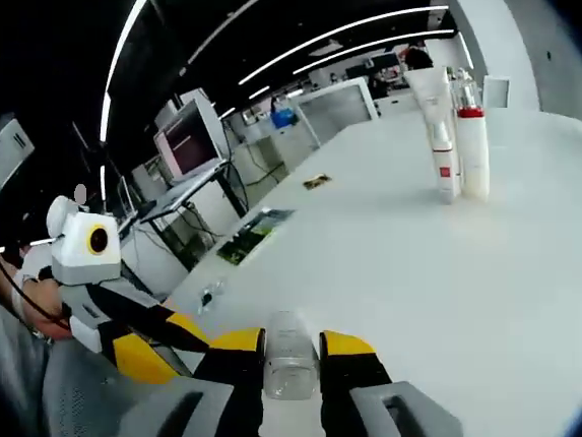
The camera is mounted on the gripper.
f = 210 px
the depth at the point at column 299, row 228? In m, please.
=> 0.364 m
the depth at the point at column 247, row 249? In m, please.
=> 0.373 m
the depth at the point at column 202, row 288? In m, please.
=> 0.337 m
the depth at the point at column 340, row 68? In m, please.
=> 4.231 m
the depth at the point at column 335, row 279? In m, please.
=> 0.233 m
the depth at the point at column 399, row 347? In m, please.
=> 0.135 m
